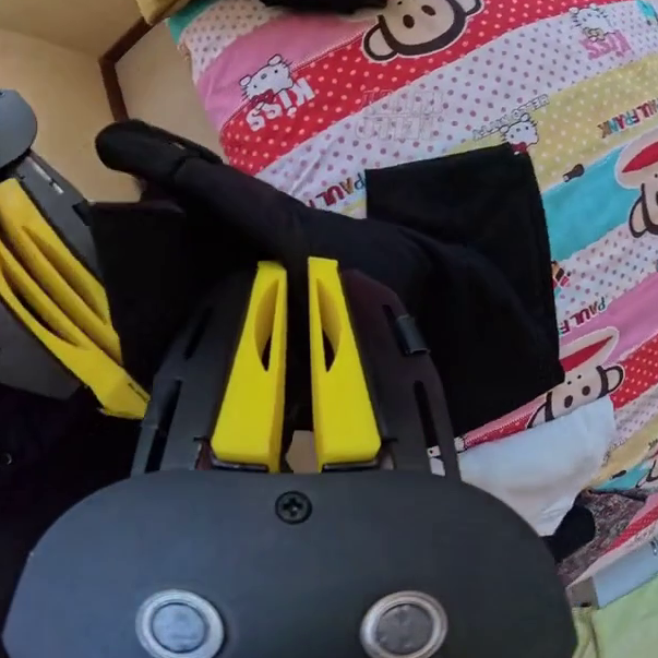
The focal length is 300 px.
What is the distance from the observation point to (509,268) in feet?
1.19

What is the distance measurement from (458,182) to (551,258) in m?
0.17

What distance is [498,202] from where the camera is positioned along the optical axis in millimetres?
344

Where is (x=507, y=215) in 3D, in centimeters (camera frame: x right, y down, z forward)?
(24.0, -13.7, 34.6)

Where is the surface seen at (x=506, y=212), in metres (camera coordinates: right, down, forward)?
(0.238, -0.141, 0.345)

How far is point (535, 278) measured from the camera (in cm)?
36.0

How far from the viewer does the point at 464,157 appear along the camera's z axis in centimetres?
33.4

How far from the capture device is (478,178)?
0.34 m

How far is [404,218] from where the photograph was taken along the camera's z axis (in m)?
0.37

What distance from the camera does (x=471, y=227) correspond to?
1.176 ft

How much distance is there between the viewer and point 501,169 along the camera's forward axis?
0.33 metres

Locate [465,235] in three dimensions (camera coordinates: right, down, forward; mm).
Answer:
(179, -114, 362)

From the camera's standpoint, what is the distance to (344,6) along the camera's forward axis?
27.9 cm
